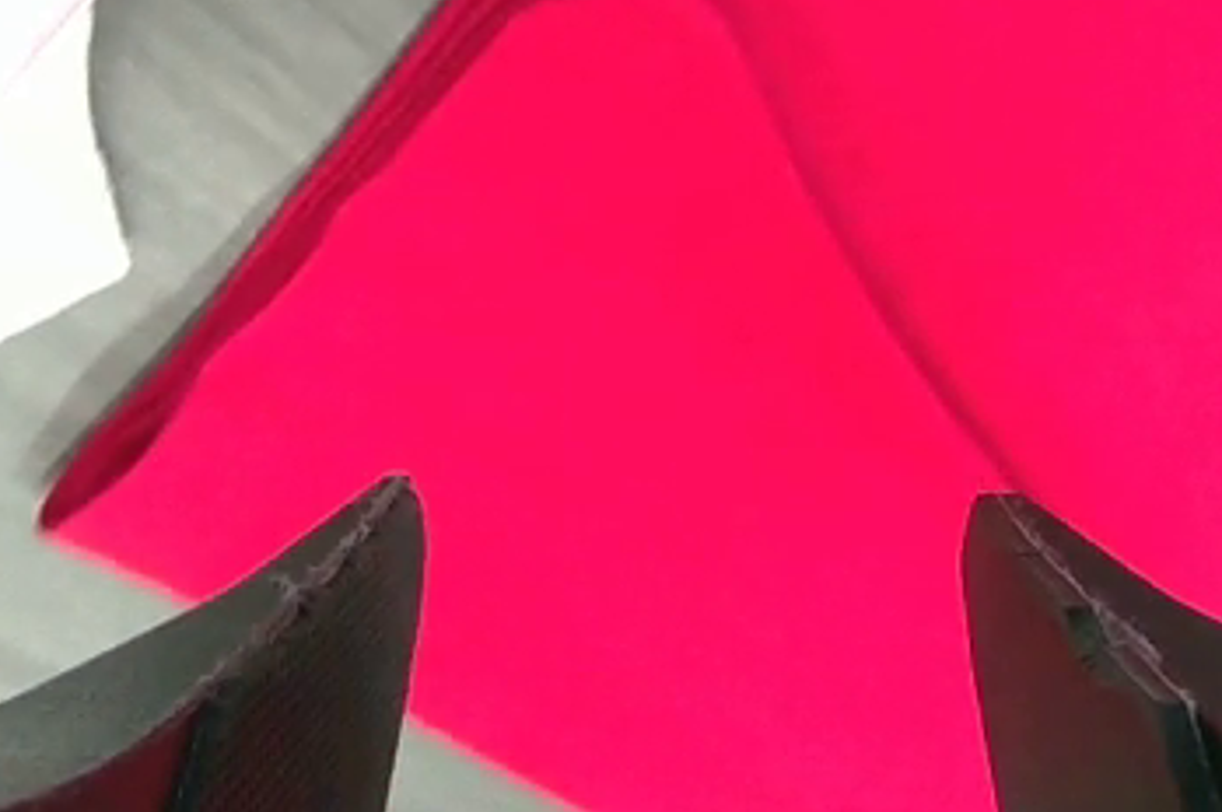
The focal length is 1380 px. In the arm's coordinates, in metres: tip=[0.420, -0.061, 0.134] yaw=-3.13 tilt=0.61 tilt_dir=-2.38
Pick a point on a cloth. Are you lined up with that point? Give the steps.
Cloth: at (968, 92)
Going straight down, the gripper lands at: (400, 174)
Gap right in the image ≈ 0.121 m
Gap up in the image ≈ 0.000 m
Image right, in the arm's axes = (cos(yaw), sin(yaw)) = (cos(-3.13), sin(-3.13)) = (-1.000, -0.012)
Image up, in the arm's axes = (-sin(yaw), cos(yaw)) = (0.012, -1.000)
Move = gap right * image right + gap up * image up = 0.121 * (-1.000, -0.012) + 0.000 * (0.012, -1.000) = (-0.121, -0.001) m
Target = tip + move = (0.420, -0.061) + (-0.121, -0.001) = (0.299, -0.062) m
Length of the move = sqrt((-0.121)^2 + (-0.001)^2) = 0.121 m
Lined up (within 0.02 m)? 0.121 >= 0.02, so no
